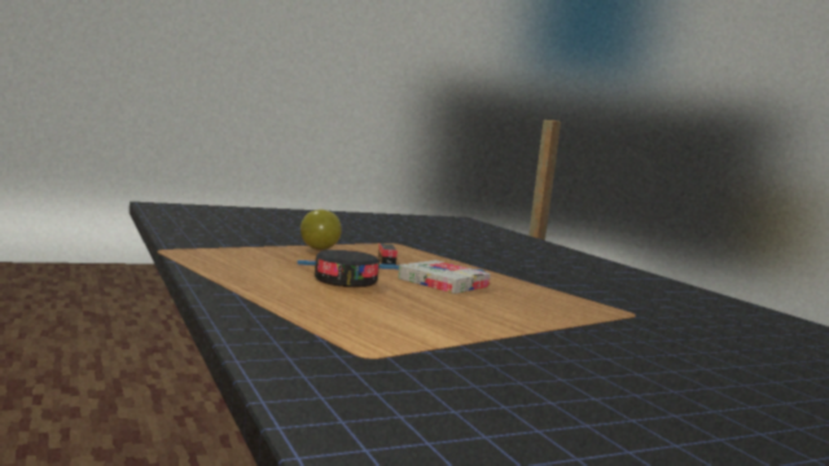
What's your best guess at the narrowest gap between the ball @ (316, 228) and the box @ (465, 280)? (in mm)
176
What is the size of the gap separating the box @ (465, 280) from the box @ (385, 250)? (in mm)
63
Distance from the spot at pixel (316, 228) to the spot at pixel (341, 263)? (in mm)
233
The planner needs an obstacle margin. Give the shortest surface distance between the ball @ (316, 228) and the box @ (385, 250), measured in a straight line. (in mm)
66
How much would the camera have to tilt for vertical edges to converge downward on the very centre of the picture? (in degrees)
82
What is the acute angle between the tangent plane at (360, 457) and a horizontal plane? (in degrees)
0
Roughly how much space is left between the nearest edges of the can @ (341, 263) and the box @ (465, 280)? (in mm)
42
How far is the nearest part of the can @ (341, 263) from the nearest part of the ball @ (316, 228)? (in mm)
148
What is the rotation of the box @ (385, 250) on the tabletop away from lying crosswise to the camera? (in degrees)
81
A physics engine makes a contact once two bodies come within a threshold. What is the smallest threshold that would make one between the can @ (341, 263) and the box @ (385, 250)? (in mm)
102
